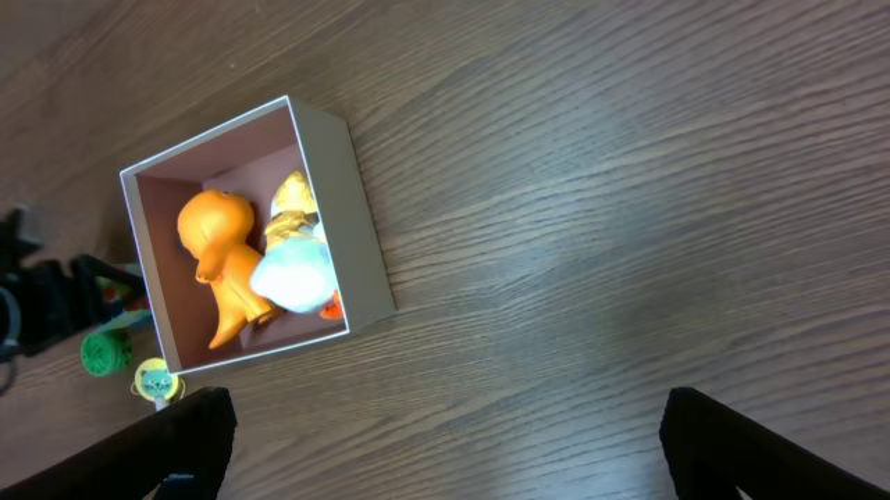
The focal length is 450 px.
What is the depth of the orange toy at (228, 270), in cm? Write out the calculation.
Real span ~ 13.3 cm
Edges: (207, 190), (243, 325)
Span in the image = sqrt((243 - 207)**2 + (325 - 190)**2) = 140 px
Depth = focal length * real span / span in the image = 450 * 13.3 / 140 = 42.8 cm
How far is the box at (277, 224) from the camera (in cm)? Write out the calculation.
Real span ~ 21.1 cm
Edges: (140, 261), (366, 201)
Span in the image = sqrt((366 - 140)**2 + (261 - 201)**2) = 234 px
Depth = focal length * real span / span in the image = 450 * 21.1 / 234 = 40.6 cm
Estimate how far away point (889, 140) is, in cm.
30.5
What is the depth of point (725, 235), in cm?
33.7
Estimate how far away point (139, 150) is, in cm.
52.0
